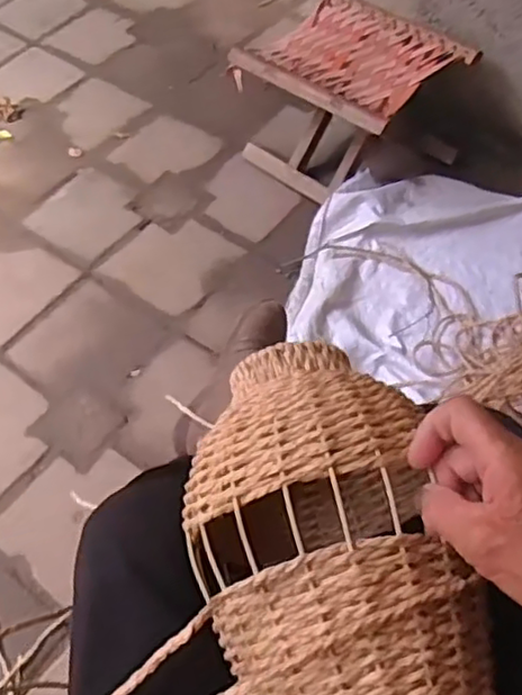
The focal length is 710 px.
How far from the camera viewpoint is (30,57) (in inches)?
64.99

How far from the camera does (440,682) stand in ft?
1.16

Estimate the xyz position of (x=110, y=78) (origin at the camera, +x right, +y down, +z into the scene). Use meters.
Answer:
(-0.334, -0.601, 1.570)

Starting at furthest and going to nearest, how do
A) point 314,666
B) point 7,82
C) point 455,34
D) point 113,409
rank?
1. point 7,82
2. point 455,34
3. point 113,409
4. point 314,666

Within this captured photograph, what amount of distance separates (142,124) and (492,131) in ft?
2.31

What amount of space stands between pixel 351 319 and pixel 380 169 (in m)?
0.39

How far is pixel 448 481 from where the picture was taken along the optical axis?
38.7 centimetres

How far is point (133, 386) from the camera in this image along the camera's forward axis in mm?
1079

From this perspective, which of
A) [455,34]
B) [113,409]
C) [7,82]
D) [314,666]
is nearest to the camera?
[314,666]

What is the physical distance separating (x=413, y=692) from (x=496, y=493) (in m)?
0.10

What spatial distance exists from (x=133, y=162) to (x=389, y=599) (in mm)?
1196

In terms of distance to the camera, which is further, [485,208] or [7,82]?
[7,82]

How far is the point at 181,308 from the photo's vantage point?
116.1 centimetres

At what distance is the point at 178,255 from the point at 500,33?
65.8cm

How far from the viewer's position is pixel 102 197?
4.403 feet

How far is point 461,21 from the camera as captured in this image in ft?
3.82

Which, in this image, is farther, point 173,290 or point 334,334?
point 173,290

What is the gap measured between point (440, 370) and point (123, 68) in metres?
1.03

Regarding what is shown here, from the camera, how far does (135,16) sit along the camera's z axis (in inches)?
67.15

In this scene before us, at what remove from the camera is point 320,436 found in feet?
1.28

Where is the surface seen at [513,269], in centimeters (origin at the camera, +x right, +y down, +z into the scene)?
(42.7, -13.2, 117.4)

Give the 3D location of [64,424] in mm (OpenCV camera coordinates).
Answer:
(-288, 113, 1052)

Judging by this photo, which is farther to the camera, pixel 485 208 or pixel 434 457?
pixel 485 208
